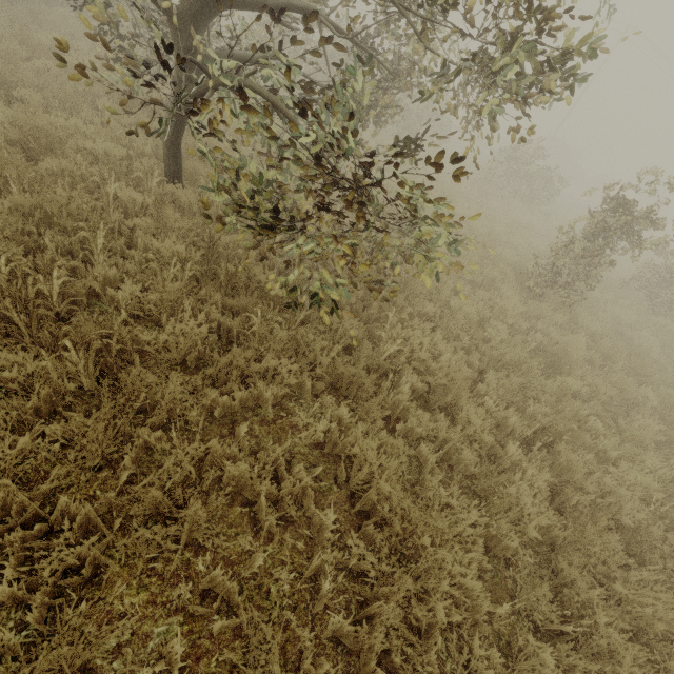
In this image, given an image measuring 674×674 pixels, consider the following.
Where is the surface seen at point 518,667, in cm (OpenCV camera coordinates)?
(144, 261, 267)

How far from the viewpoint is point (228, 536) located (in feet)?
8.91

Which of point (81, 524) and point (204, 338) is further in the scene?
point (204, 338)

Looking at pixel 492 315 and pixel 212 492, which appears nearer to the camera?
pixel 212 492

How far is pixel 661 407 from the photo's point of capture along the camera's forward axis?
6617 mm

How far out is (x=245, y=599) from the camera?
8.12ft

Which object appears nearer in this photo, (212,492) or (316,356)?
(212,492)

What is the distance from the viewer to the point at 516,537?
10.7 ft

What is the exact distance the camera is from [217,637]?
89.7 inches

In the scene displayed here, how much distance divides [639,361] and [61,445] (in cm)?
1032

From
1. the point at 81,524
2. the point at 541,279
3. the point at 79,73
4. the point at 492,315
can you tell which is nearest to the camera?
the point at 81,524

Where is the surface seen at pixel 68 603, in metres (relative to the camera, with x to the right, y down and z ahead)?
(-1.71, 1.70, 2.15)

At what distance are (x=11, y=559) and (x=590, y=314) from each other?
1080cm

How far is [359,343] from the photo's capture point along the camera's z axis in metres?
4.88

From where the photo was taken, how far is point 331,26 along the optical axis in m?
4.63

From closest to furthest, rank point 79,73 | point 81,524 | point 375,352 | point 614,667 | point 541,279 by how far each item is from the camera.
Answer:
point 81,524
point 614,667
point 79,73
point 375,352
point 541,279

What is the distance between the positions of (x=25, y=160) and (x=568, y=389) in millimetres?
9086

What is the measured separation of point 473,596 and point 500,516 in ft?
3.05

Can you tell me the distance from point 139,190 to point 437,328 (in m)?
5.61

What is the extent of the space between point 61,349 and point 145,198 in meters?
3.26

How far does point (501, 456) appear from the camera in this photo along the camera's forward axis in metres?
4.29

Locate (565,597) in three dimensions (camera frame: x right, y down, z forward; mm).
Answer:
(2129, 2434, 3146)

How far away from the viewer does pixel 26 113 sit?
579 cm
